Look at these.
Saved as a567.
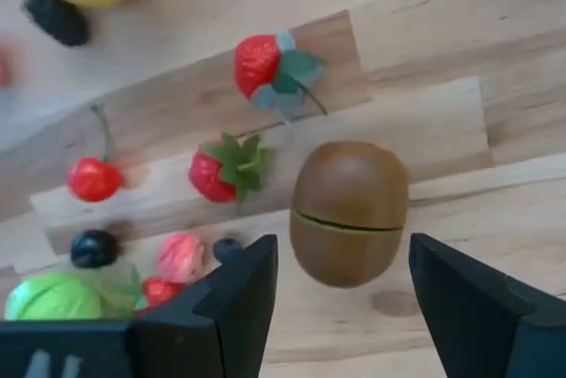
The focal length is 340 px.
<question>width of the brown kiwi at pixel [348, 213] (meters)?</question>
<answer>About 0.050 m across.</answer>
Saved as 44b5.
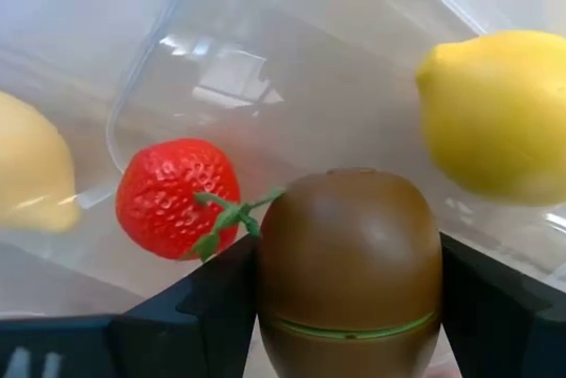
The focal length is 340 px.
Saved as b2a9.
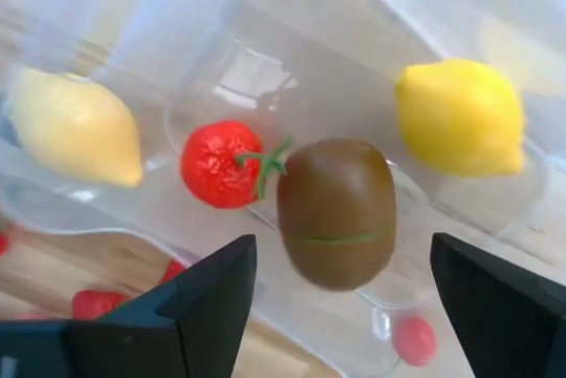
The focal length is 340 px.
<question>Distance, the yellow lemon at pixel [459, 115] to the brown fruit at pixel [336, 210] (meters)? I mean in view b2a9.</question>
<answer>Roughly 0.056 m in a straight line.</answer>
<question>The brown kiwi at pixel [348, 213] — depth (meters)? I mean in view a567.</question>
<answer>0.135 m, roughly.</answer>
